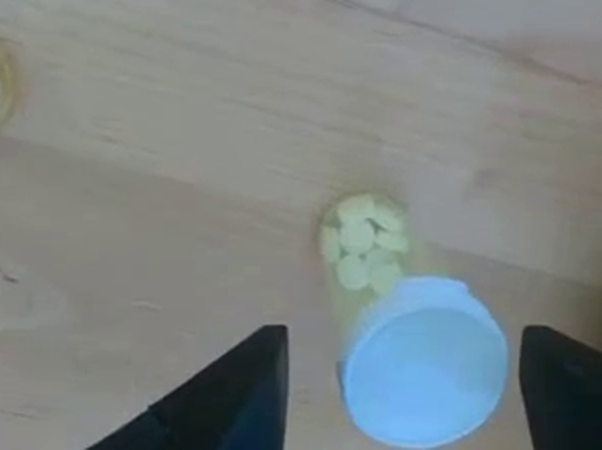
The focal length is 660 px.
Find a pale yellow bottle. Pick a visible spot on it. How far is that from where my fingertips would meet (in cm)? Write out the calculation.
Where the fingertips would meet: pixel (416, 351), depth ≈ 10.9 cm
Pale yellow bottle: pixel (419, 362), depth ≈ 9.5 cm
Ahead = object depth − fingertip depth = 9.5 − 10.9 = -1.4 cm
Right of the fingertips ≈ -0.1 cm
Down from the fingertips ≈ -0.1 cm
Total distance = √(ahead² + right² + down²) = √((-1.4)² + (-0.1)² + (-0.1)²) = 1.4 cm
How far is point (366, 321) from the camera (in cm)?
9.6
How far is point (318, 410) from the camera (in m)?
0.173
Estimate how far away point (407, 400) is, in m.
0.097
